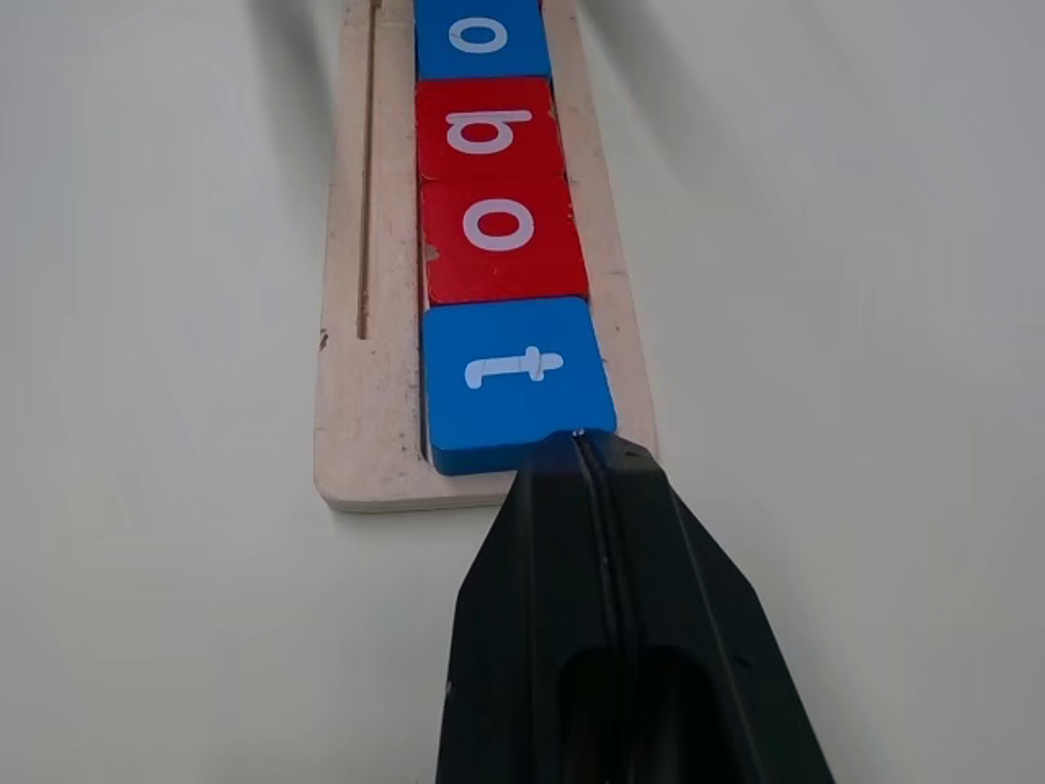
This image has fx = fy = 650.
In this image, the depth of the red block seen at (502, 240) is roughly 128 mm.
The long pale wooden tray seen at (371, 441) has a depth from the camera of 117 mm.
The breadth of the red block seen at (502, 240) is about 30 mm.
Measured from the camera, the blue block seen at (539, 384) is 113 mm away.
